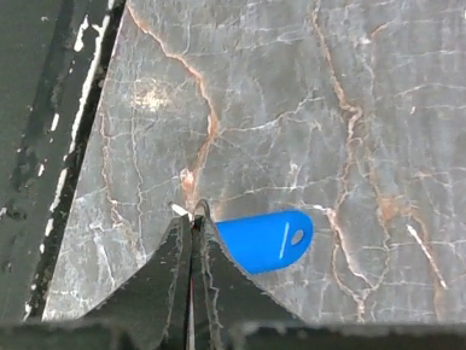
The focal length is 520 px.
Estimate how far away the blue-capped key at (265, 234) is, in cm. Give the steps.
Actual size ≈ 2.3 cm
Opposite edges: (262, 213), (272, 271)
Apparent size = √((272 − 262)² + (271 − 213)²) = 59 px
Depth = focal length × actual size ÷ apparent size = 520 × 2.3 ÷ 59 = 20.3 cm
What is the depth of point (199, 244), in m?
0.12
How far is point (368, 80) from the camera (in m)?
0.24
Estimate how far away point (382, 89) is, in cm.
23.9
